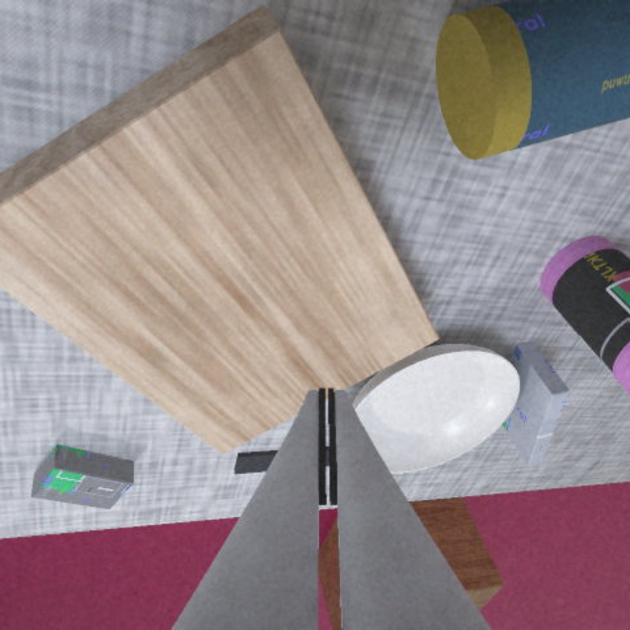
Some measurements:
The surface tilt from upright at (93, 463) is 0°.
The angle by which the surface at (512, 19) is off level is 71°.
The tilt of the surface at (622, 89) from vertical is 85°.
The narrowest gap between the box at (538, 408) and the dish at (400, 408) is 9 millimetres.
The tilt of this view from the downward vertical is 44°.
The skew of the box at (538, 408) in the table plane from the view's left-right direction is 86°.
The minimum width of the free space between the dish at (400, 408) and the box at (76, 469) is 144 millimetres.
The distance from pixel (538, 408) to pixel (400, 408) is 98 millimetres.
